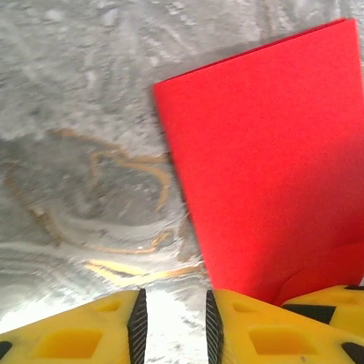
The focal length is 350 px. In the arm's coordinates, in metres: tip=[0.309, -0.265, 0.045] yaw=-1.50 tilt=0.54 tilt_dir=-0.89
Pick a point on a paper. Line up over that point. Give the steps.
Paper: pixel (273, 161)
Spot straight below the gripper: (138, 267)
Error right in the image ≈ 0.056 m
Error up in the image ≈ 0.035 m
Image right, in the arm's axes = (cos(yaw), sin(yaw)) = (cos(-1.50), sin(-1.50)) = (0.071, -0.997)
Image up, in the arm's axes = (-sin(yaw), cos(yaw)) = (0.997, 0.071)
Move = error right * image right + error up * image up = 0.056 * (0.071, -0.997) + 0.035 * (0.997, 0.071) = (0.039, -0.053) m
Target = tip + move = (0.309, -0.265) + (0.039, -0.053) = (0.348, -0.318) m
Length of the move = sqrt(0.039^2 + (-0.053)^2) = 0.066 m
Lined up to begin with (within 0.02 m)? 0.066 >= 0.02, so no
